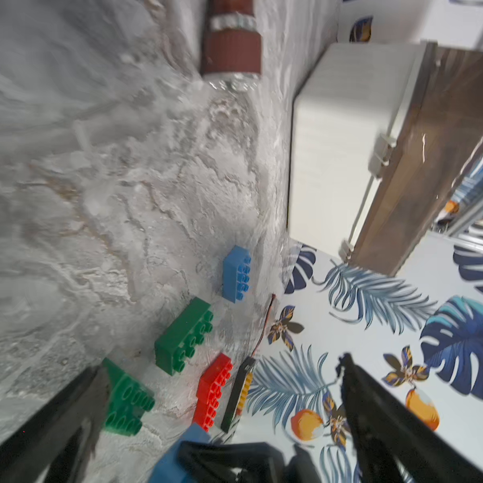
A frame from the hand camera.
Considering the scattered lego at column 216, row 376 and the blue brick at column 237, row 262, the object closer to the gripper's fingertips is the blue brick.
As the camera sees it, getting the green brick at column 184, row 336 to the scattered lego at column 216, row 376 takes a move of 2.5 cm to the right, 10.5 cm down and 13.8 cm forward.
